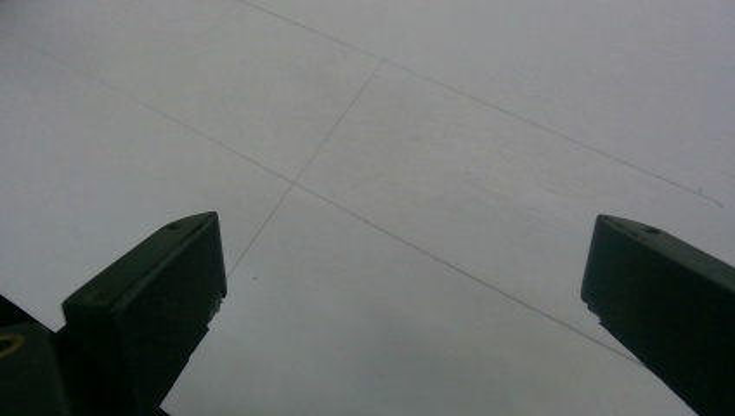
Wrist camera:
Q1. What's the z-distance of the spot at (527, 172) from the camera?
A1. 19.1 cm

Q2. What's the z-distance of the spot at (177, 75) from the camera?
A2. 21.5 cm

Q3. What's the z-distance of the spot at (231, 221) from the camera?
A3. 18.0 cm

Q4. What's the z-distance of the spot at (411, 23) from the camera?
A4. 23.2 cm

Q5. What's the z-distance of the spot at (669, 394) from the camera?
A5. 15.2 cm

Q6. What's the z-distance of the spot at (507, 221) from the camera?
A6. 18.1 cm

